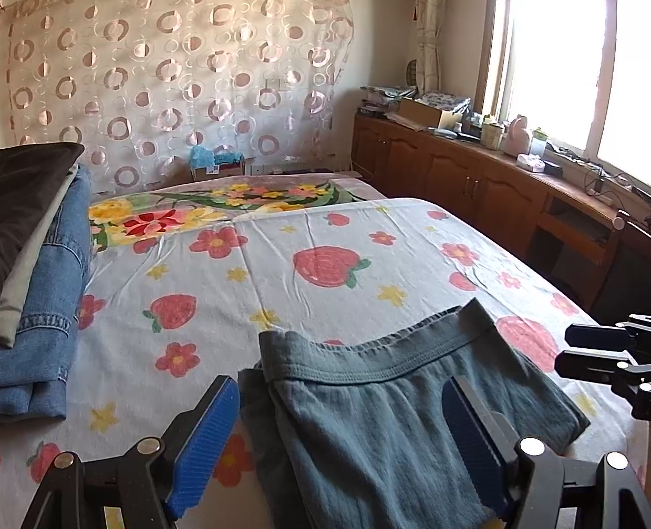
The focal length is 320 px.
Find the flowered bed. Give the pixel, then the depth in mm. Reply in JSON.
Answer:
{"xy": [295, 272], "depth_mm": 318}

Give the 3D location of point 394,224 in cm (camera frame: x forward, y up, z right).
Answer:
(43.1, 5.5, 9.2)

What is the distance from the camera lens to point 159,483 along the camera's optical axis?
2.29 inches

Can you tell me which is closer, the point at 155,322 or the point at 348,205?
the point at 155,322

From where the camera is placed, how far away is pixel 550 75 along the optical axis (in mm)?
1252

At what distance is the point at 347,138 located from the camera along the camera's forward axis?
2.12 meters

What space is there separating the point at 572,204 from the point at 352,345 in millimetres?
1175

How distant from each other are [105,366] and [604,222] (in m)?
1.34

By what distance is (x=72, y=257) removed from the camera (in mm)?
206

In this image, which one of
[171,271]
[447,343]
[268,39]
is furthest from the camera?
[268,39]

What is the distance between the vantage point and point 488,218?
54.20 inches

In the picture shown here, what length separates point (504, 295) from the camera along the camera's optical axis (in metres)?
0.32

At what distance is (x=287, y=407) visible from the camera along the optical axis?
153 mm

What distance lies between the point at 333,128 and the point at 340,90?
0.27 meters

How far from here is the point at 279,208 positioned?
111.8 cm

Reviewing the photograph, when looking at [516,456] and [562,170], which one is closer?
[516,456]

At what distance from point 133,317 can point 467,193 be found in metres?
1.53

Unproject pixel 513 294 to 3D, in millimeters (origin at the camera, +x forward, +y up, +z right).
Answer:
(321, -29, 210)
